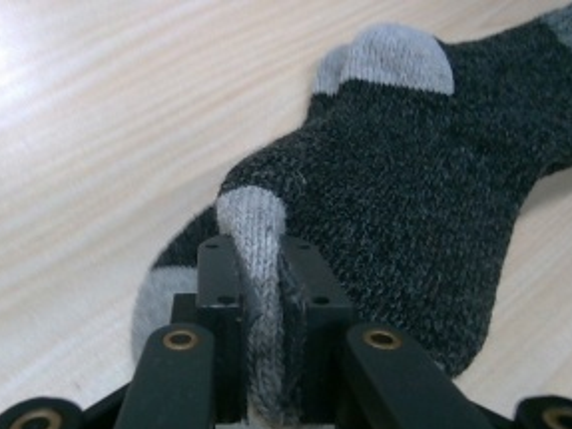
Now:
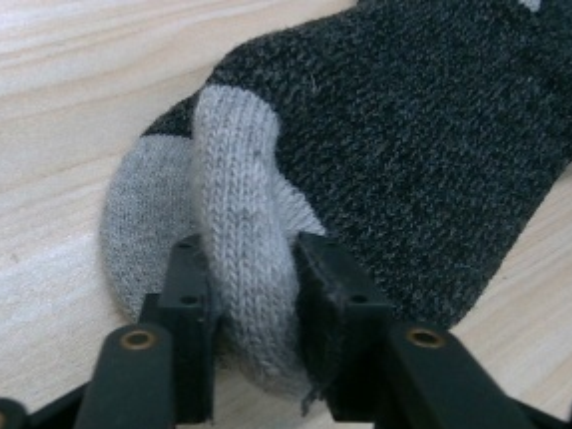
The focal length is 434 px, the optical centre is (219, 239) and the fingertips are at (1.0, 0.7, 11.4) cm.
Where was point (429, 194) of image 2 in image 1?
[405, 254]
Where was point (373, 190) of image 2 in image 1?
[359, 261]
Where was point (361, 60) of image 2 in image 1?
[324, 163]
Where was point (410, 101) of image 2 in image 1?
[366, 190]
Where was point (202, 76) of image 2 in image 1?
[192, 208]
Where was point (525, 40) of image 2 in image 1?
[449, 120]
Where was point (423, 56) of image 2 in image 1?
[370, 152]
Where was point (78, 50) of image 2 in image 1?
[97, 216]
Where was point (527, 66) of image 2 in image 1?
[457, 140]
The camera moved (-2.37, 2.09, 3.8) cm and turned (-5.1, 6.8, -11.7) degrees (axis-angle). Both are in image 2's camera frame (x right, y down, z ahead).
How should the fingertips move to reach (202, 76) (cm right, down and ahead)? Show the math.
Match in image 1: (192, 208)
Lens distortion: small
Corrected for the turn = (192, 208) rotated by (5.1, -6.8, 11.7) degrees = (150, 158)
Shift in y = 158 - 76 = 82 px
Pixels from centre = 158 - 239 = -81 px
Depth = (focal length * move down - pixels from centre * move ahead) / shift = (434 * 2.09 - (-81) * 3.8) / 82 = (907.06 - (-307.8)) / 82 = 1214.86 / 82 = 14.8 cm
Right of the camera = (x - centre x) * depth / focal length = (202 - 219) * 14.8 / 434 = -0.6 cm
Down from the camera = (y - centre y) * depth / focal length = (76 - 239) * 14.8 / 434 = -5.6 cm
Offset = (right, down, depth) - fingertips = (-0.6, -5.6, 14.8) - (1.0, 0.7, 11.4) = (-1.6, -6.3, 3.4) cm
Between the fingers? no
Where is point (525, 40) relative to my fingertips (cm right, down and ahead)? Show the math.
Match in image 1: (449, 120)
Lens distortion: small
Corrected for the turn = (449, 120) rotated by (5.1, -6.8, 11.7) degrees = (413, 129)
Shift in x = 413 - 525 = -112 px
Pixels from centre = 413 - 219 = 194 px
Depth = (focal length * move right - pixels from centre * move ahead) / shift = (434 * (-2.37) - 194 * 3.8) / (-112) = (-1028.58 - 737.2) / (-112) = -1765.78 / (-112) = 15.8 cm
Right of the camera: about 11.3 cm
Down from the camera: about -7.3 cm
Offset = (right, down, depth) - fingertips = (11.3, -7.3, 15.8) - (1.0, 0.7, 11.4) = (10.3, -8.0, 4.4) cm
Between the fingers? no
